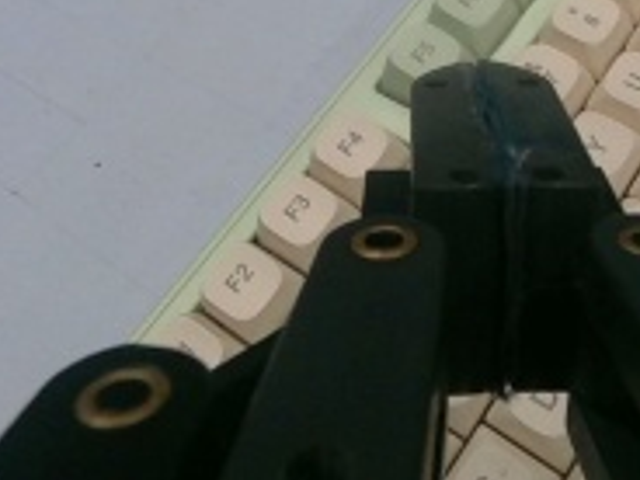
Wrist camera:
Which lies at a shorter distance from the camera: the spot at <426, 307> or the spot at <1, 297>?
spot at <426, 307>
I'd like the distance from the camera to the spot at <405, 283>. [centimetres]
7.3
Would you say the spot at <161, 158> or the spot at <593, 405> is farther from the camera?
spot at <161, 158>
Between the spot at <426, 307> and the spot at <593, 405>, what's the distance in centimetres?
2.7
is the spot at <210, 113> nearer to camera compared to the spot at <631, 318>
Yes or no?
No
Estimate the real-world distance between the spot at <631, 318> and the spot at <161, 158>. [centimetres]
19.1
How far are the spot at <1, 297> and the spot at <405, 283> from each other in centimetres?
18.9
